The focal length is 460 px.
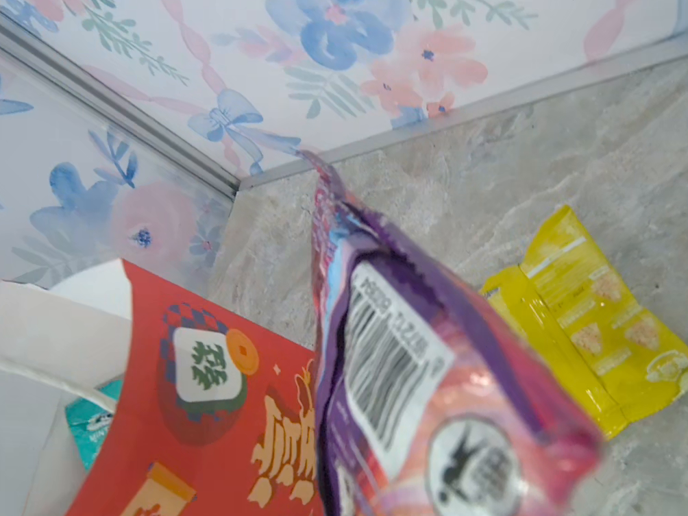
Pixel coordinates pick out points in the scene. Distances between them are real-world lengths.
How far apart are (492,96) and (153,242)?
538 mm

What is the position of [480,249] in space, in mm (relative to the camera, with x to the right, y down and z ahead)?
(125, -6, 412)

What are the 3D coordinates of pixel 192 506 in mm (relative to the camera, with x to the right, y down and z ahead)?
(-72, 113, 223)

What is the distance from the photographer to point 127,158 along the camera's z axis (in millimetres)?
736

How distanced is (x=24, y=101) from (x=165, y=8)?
0.836 feet

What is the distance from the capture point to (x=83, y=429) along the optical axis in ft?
1.060

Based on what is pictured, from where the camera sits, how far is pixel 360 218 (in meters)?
0.094

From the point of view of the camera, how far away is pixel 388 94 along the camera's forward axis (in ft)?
1.791

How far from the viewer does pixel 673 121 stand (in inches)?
13.29

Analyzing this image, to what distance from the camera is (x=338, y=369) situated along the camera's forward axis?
83mm

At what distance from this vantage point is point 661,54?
372mm

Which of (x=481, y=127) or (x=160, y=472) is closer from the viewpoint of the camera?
(x=160, y=472)

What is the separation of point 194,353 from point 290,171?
0.503 metres

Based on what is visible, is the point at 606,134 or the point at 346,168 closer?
the point at 606,134

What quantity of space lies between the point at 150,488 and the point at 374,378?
0.576ft

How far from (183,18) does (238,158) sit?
0.249 m

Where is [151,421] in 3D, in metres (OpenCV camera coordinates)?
(-0.082, 0.067, 0.205)

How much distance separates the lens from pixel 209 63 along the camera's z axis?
0.597 m

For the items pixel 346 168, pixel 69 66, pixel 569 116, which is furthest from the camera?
pixel 69 66

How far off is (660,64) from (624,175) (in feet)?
0.335

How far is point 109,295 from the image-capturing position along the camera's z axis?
268mm

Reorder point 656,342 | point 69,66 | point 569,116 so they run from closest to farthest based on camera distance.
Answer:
point 656,342, point 569,116, point 69,66

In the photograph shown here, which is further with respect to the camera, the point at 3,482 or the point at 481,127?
the point at 481,127
